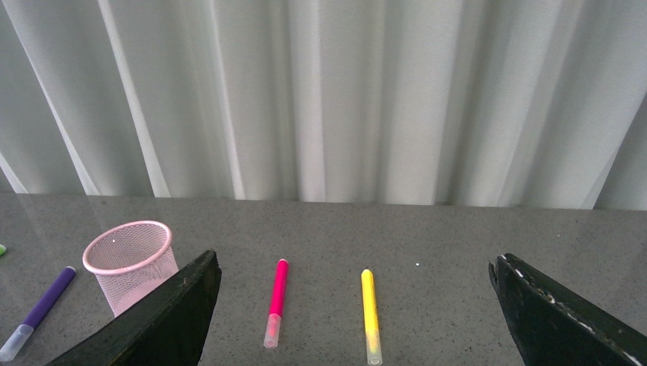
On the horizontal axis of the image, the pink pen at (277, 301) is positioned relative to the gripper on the left.
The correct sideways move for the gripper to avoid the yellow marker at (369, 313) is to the left.
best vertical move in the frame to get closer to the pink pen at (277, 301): down
